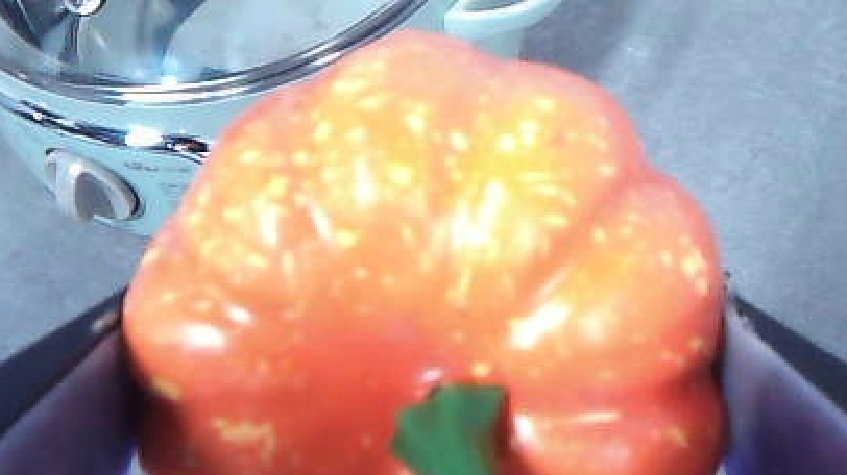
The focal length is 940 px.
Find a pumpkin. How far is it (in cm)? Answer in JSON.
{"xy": [432, 321], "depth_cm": 9.9}
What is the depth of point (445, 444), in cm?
9.3
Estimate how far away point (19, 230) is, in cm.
46.8
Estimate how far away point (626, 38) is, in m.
0.492
